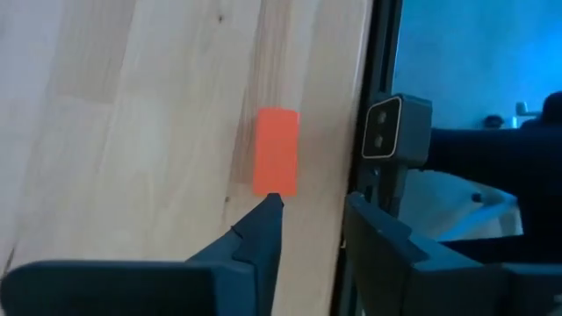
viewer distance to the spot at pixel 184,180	22.0 centimetres.
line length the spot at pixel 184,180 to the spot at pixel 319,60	15.3 centimetres.
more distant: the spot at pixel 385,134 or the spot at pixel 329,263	The spot at pixel 329,263.
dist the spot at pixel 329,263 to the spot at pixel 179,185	13.8 centimetres.
